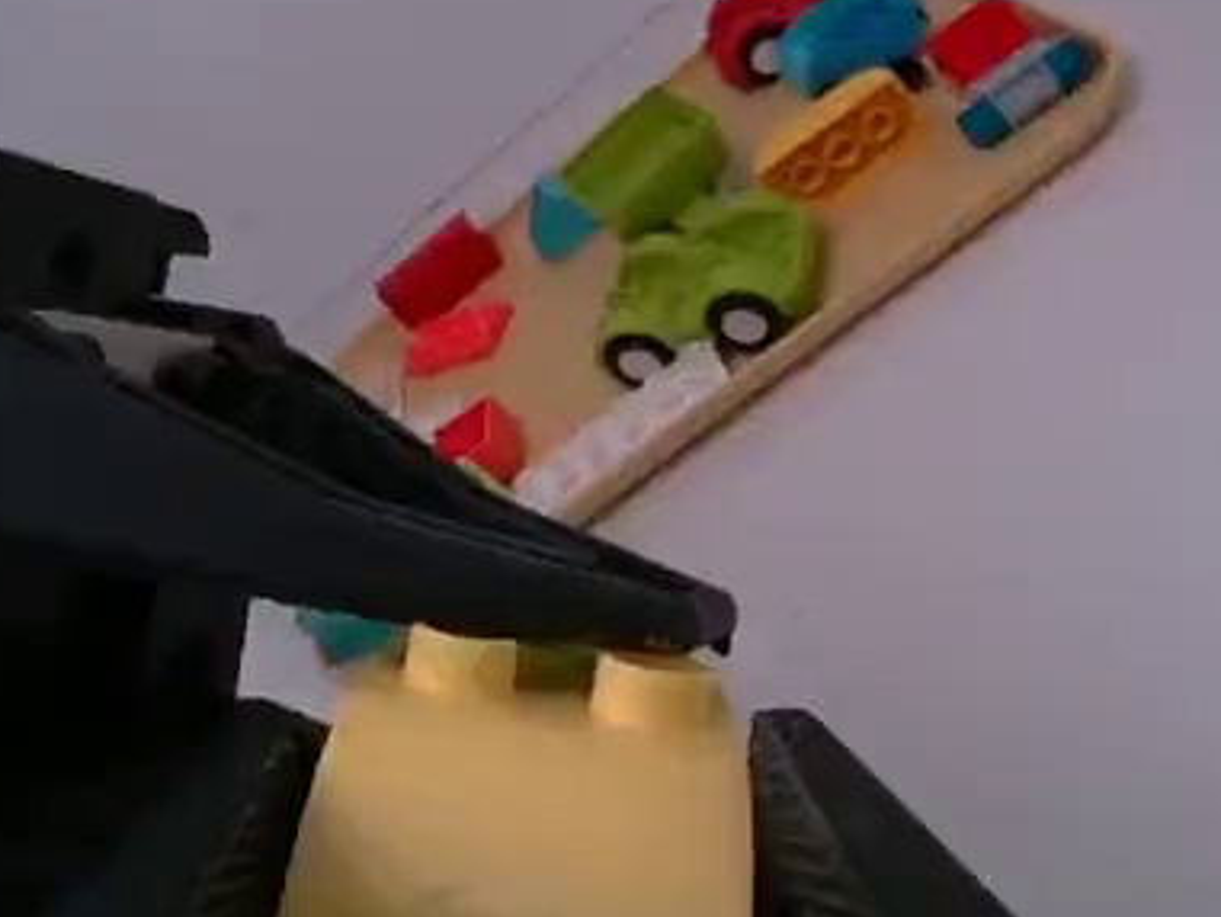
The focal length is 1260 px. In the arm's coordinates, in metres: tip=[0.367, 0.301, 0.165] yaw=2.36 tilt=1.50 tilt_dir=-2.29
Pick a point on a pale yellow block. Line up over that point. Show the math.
Pale yellow block: at (520, 880)
Spot straight below the gripper: (529, 786)
Offset right in the image ≈ 0.002 m
Offset up in the image ≈ -0.011 m
Image right, in the arm's axes = (cos(yaw), sin(yaw)) = (cos(2.36), sin(2.36)) = (-0.710, 0.704)
Image up, in the arm's axes = (-sin(yaw), cos(yaw)) = (-0.704, -0.710)
Move = offset right * image right + offset up * image up = 0.002 * (-0.710, 0.704) + (-0.011) * (-0.704, -0.710) = (0.006, 0.009) m
Target = tip + move = (0.367, 0.301) + (0.006, 0.009) = (0.373, 0.310) m
Length of the move = sqrt(0.006^2 + 0.009^2) = 0.011 m
Lined up to begin with (within 0.02 m)? 0.011 < 0.02, so yes
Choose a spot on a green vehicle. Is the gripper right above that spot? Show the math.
Green vehicle: at (732, 277)
Spot straight below the gripper: (529, 786)
Offset right in the image ≈ -0.033 m (measured in the arm's xy plane; from this camera angle, the point appears right of the landing spot)
Offset up in the image ≈ 0.337 m
Image right, in the arm's axes = (cos(yaw), sin(yaw)) = (cos(2.36), sin(2.36)) = (-0.710, 0.704)
Image up, in the arm's axes = (-sin(yaw), cos(yaw)) = (-0.704, -0.710)
Move = offset right * image right + offset up * image up = -0.033 * (-0.710, 0.704) + 0.337 * (-0.704, -0.710) = (-0.214, -0.263) m
Target = tip + move = (0.367, 0.301) + (-0.214, -0.263) = (0.153, 0.038) m
Length of the move = sqrt((-0.214)^2 + (-0.263)^2) = 0.339 m
Lined up (within 0.02 m)? 0.339 >= 0.02, so no
